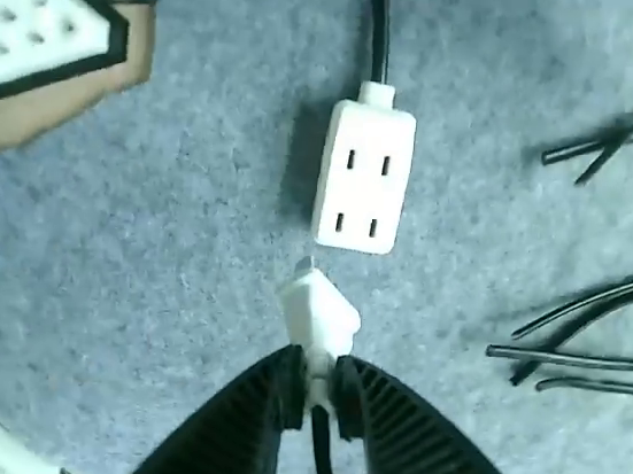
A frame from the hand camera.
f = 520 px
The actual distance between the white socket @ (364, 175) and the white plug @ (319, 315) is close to fifty-seven millimetres.
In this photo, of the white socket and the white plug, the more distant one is the white socket.
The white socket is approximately thirty millimetres in width.
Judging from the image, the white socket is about fifty-six millimetres long.
